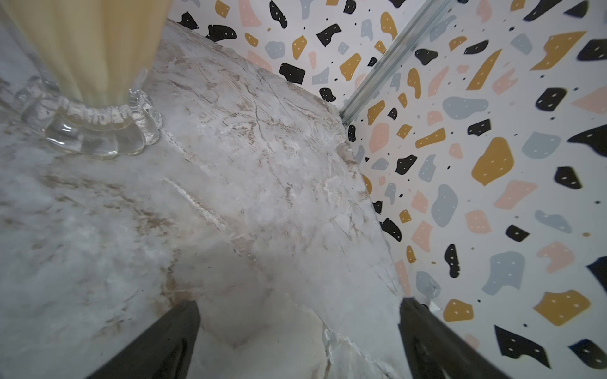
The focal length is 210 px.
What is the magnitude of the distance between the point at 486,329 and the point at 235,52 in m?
0.531

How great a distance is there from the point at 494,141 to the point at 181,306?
1.295 ft

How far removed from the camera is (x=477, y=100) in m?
0.320

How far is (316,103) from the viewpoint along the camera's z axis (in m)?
0.449

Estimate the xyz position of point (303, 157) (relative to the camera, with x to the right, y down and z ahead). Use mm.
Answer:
(7, -44, 325)

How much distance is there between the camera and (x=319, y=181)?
31.7 cm

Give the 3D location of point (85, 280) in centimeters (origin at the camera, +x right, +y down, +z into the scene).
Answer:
(-13.4, 5.4, 13.4)

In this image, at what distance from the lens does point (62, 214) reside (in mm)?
144

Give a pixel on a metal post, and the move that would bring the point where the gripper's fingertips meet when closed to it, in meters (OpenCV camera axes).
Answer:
(387, 66), offset (0.187, -0.292, 0.356)

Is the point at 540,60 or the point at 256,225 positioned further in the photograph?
the point at 540,60

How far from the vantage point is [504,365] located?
246mm

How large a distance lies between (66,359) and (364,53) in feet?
1.816

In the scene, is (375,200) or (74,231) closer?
(74,231)

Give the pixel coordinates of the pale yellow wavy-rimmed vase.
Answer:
[88, 49]

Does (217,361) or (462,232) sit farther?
(462,232)

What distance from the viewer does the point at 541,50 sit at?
0.892 ft

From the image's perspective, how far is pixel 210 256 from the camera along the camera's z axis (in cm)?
18.0

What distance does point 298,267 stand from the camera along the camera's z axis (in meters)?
0.221

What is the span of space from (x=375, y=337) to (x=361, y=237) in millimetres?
111
